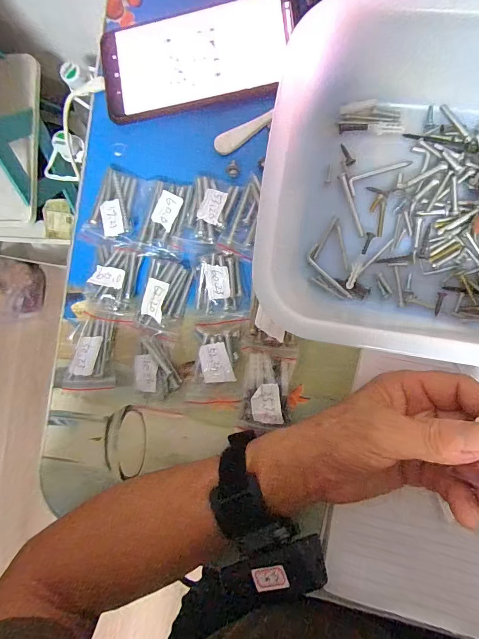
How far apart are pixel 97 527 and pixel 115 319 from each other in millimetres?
152

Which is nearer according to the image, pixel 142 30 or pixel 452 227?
pixel 452 227

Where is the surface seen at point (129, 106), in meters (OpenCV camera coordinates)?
(-0.091, -0.177, 0.288)

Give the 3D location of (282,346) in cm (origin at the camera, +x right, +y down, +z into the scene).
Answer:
(3.4, 2.1, 27.2)

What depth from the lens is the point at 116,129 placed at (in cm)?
29.5

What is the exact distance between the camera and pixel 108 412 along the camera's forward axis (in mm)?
315

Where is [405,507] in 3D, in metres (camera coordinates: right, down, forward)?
(0.125, 0.141, 0.261)

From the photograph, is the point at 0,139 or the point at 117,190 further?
the point at 0,139

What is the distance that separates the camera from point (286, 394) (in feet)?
0.90

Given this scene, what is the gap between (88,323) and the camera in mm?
301

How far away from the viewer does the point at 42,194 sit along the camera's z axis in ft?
1.79

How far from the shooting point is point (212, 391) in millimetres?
286

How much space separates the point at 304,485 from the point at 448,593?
0.490 feet

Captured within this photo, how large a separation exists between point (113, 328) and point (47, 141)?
16.33 inches

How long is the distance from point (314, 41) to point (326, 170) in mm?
83

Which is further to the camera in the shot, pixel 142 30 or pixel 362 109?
pixel 142 30

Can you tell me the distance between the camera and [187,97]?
0.921ft

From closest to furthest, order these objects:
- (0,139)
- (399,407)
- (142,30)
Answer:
(399,407)
(142,30)
(0,139)

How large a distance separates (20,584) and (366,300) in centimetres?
31.3

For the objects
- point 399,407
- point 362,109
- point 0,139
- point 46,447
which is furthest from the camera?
point 0,139

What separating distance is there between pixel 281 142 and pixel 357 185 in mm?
83

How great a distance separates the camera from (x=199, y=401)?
291 millimetres

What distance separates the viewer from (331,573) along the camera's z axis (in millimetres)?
267
